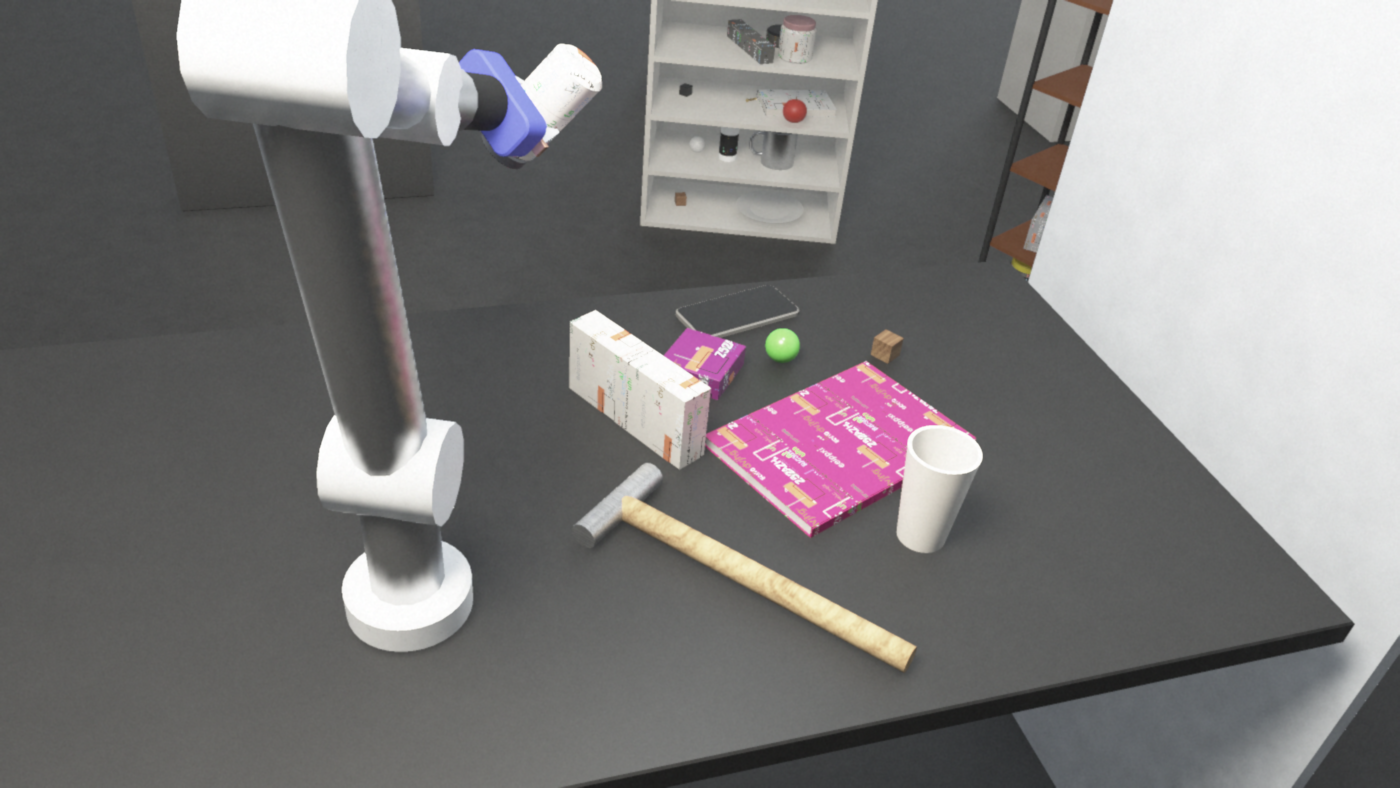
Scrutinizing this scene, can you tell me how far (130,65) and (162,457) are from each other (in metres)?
2.964

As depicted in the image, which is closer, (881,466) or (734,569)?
(734,569)

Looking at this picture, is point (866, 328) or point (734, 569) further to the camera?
point (866, 328)

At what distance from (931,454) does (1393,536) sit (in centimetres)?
44.4

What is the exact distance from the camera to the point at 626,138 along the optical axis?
132.21 inches

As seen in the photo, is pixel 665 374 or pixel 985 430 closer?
pixel 665 374

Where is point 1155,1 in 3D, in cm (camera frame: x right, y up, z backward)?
(52.7, 45.4, -126.6)

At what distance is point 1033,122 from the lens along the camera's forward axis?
365.5 centimetres

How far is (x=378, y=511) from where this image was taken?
835 mm

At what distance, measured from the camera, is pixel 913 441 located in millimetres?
1024

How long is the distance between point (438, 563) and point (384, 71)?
442 mm

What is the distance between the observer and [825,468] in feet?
3.686

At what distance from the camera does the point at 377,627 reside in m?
0.896

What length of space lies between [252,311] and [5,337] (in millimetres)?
494

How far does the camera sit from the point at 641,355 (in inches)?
44.27

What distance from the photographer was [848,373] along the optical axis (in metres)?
1.259

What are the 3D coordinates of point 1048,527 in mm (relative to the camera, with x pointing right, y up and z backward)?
(350, -134, -1099)

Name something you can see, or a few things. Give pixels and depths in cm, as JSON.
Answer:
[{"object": "box", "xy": [707, 359], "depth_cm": 123.5}]
